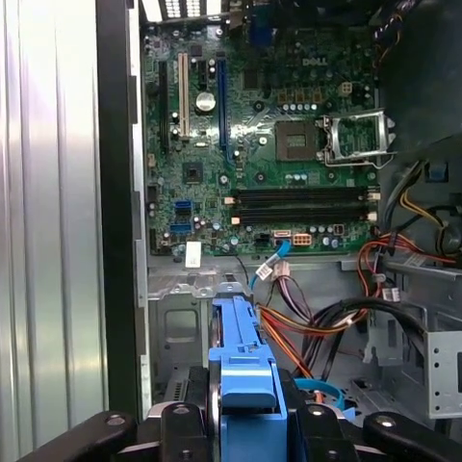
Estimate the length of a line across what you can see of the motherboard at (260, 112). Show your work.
Real size ≈ 22.9 cm
Edges: (259, 30), (262, 252)
Size in pixels = √((262 - 259)² + (252 - 30)²) = 222 px
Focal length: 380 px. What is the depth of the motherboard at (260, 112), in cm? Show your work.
Distance = focal length × real size / size in pixels = 380 × 22.9 / 222 = 39.2 cm
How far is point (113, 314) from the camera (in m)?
0.244
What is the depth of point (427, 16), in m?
0.315
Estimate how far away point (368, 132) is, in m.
0.403
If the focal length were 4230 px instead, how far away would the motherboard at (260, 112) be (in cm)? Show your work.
Distance = focal length × real size / size in pixels = 4230 × 22.9 / 222 = 436.3 cm
